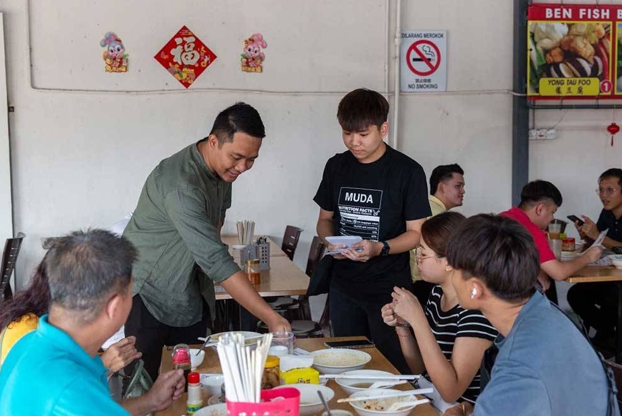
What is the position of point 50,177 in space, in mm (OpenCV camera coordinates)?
(-1981, -229, 5254)

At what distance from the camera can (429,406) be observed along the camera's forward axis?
1868 millimetres

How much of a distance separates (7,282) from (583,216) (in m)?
4.13

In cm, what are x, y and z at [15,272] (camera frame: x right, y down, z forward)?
(-226, 50, 528)

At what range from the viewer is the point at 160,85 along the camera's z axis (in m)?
5.34

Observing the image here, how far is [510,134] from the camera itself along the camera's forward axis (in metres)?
5.79

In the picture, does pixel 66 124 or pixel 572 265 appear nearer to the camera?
pixel 572 265

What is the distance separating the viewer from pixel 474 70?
18.7ft

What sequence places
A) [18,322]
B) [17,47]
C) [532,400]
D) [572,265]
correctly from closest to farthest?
[532,400] → [18,322] → [572,265] → [17,47]

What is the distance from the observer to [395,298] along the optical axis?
2239mm

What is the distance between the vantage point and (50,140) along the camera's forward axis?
5.22 meters

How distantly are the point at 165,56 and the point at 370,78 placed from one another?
163 centimetres

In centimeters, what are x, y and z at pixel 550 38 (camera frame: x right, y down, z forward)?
(195, -138, 562)

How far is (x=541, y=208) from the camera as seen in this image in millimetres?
3956

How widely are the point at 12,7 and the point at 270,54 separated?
192 centimetres

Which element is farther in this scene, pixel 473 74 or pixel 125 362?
pixel 473 74

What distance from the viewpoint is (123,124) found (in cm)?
533

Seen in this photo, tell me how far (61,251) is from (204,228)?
91cm

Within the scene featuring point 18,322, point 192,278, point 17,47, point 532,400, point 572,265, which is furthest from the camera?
point 17,47

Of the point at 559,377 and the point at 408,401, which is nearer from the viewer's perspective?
the point at 559,377

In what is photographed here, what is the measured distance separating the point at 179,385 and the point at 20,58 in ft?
13.1

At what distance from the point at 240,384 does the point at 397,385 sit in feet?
2.60

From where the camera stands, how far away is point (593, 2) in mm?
5678
